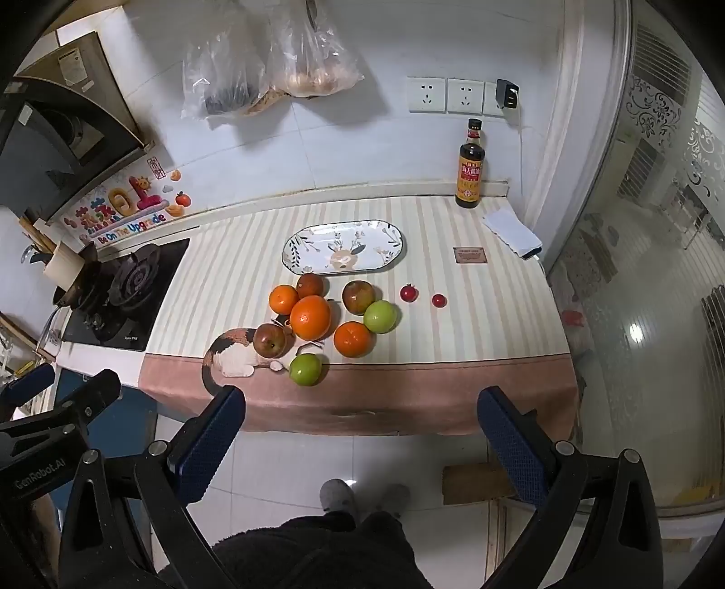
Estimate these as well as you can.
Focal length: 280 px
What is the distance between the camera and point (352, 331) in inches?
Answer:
Point (352, 331) sits about 18.8 inches away.
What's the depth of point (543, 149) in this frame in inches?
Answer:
Looks like 21.1 inches.
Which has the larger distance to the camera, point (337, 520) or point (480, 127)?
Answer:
Point (337, 520).
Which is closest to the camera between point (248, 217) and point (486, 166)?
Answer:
That would be point (486, 166).
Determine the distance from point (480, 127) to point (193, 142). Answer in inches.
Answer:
Somewhere around 28.3 inches.
